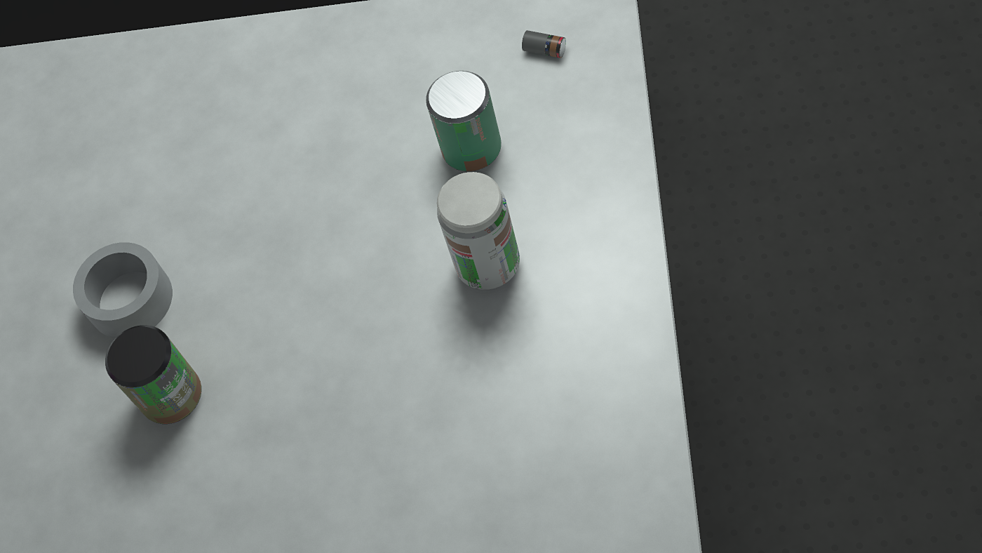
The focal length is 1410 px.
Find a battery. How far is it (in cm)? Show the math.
Pixel: (543, 43)
Edges: (523, 40), (565, 48)
Apparent size = √((565 − 523)² + (48 − 40)²) = 43 px
True size ≈ 5.4 cm
Depth = focal length × true size / apparent size = 1410 × 5.4 / 43 = 177.1 cm
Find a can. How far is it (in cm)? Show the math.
Pixel: (463, 121)
Edges: (434, 130), (493, 112)
Apparent size = √((493 − 434)² + (130 − 112)²) = 62 px
True size ≈ 7.2 cm
Depth = focal length × true size / apparent size = 1410 × 7.2 / 62 = 163.7 cm
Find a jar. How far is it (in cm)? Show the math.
Pixel: (478, 230)
Edges: (446, 241), (510, 220)
Apparent size = √((510 − 446)² + (241 − 220)²) = 67 px
True size ≈ 7.4 cm
Depth = focal length × true size / apparent size = 1410 × 7.4 / 67 = 155.7 cm
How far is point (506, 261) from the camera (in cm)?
157.7
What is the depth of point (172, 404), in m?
1.554
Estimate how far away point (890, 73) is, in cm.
247.3
